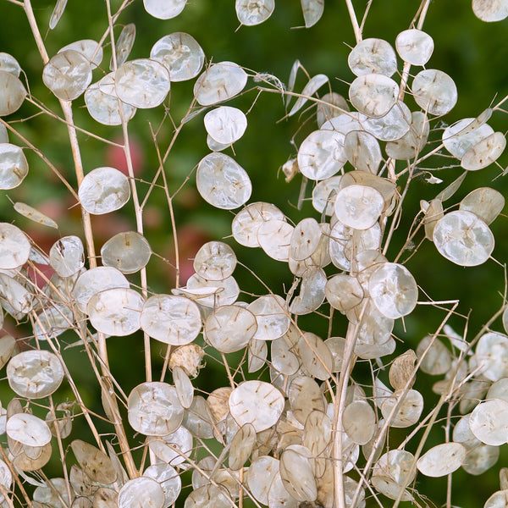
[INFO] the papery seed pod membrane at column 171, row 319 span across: 0.03 meters
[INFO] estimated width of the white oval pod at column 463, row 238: 0.03 meters
